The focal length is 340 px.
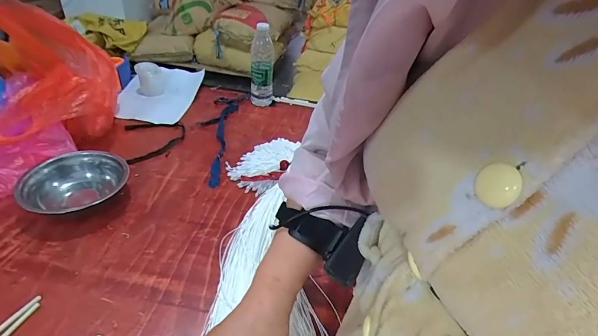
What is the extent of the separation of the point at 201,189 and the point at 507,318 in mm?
577

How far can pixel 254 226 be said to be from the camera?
1.786ft

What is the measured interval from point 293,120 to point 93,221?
527 mm

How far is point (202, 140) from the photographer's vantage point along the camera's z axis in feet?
2.633

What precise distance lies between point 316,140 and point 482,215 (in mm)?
210

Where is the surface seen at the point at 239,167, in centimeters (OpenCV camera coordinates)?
(-12.4, -0.1, 69.7)

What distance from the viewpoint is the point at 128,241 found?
21.49 inches

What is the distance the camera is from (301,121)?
3.015 feet

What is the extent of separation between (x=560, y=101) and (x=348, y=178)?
6.35 inches

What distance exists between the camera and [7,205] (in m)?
0.576

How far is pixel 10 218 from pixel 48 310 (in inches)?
8.20

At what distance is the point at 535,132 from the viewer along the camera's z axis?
15.1 cm

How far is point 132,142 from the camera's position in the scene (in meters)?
0.823

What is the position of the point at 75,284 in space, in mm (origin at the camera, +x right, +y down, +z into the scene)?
(-319, 166, 480)

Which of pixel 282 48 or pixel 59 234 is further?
pixel 282 48

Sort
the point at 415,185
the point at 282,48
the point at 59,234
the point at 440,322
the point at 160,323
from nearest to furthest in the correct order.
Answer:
the point at 415,185 → the point at 440,322 → the point at 160,323 → the point at 59,234 → the point at 282,48

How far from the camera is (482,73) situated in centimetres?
17.3

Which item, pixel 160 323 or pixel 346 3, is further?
pixel 346 3

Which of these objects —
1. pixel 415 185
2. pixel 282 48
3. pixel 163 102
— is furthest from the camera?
pixel 282 48

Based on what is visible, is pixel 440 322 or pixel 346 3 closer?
pixel 440 322

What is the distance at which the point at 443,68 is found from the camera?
0.618ft

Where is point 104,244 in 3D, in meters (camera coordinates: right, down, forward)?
(-0.312, 0.123, 0.539)

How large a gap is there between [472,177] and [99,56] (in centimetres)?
76.2
